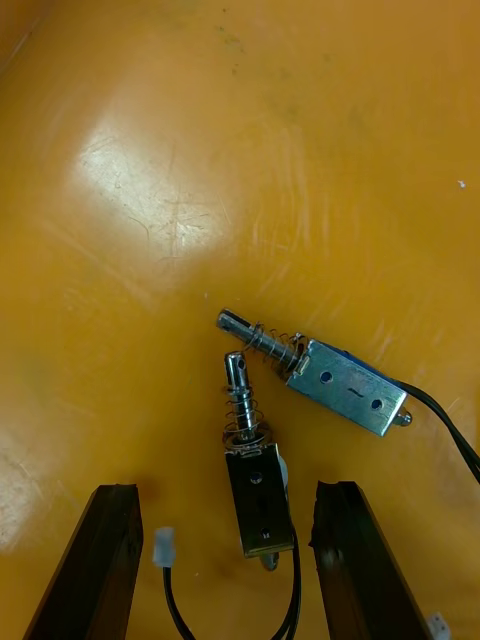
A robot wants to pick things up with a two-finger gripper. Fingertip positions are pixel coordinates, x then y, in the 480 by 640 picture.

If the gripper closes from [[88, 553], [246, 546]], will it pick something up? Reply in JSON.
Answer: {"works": false, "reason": "blocked"}

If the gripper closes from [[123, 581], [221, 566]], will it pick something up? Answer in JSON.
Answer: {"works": true}

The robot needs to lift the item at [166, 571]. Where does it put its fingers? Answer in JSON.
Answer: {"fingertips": [[125, 584], [218, 571]]}

